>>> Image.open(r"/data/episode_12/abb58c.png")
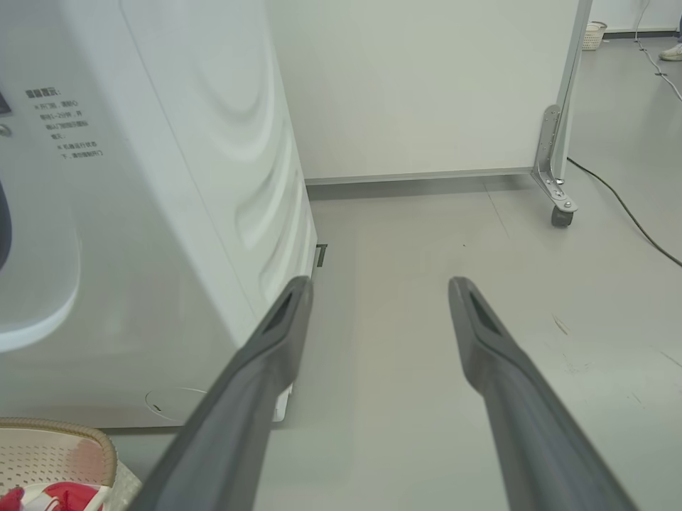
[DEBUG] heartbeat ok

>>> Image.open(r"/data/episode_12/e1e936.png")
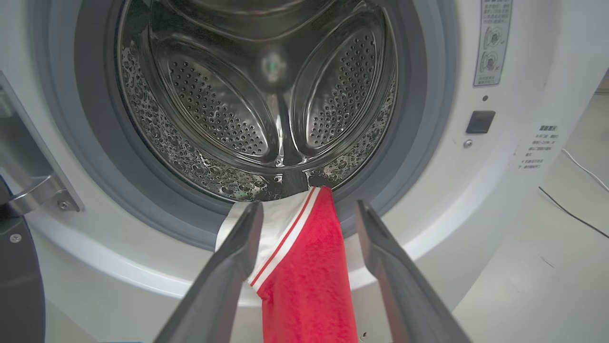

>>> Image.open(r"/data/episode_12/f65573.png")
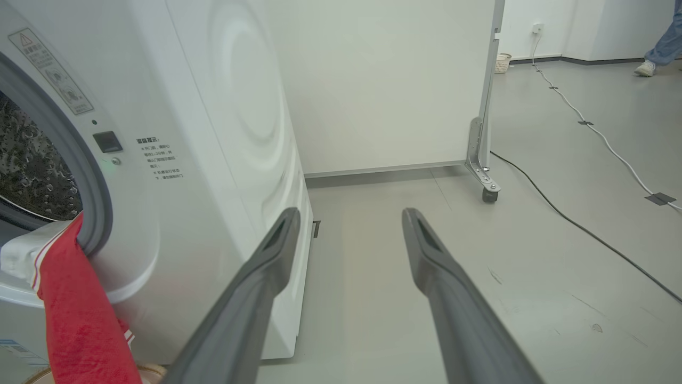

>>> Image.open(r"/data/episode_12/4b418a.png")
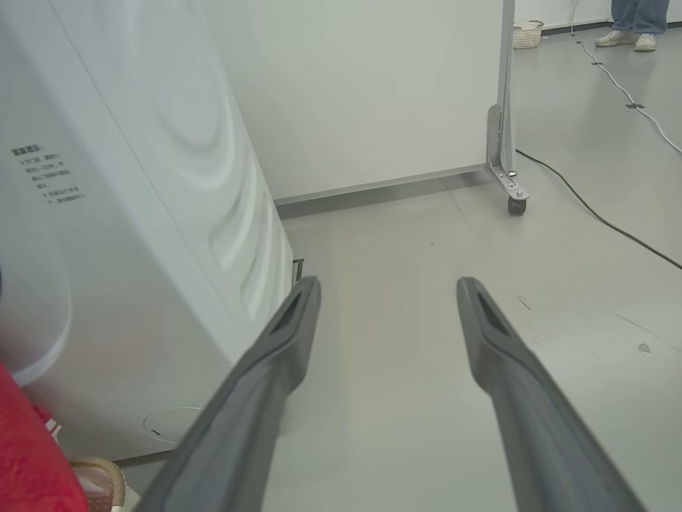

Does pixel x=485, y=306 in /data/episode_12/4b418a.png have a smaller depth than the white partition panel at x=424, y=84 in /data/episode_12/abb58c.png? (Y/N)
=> Y
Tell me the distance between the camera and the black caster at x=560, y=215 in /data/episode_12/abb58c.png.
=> 775 millimetres
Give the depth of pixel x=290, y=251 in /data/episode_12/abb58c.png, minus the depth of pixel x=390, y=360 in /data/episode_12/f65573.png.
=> 105 millimetres
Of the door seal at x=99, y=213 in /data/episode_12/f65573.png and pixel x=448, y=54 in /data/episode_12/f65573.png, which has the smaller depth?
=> The door seal at x=99, y=213 in /data/episode_12/f65573.png
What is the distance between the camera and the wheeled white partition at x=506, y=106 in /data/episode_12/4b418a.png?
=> 870 millimetres
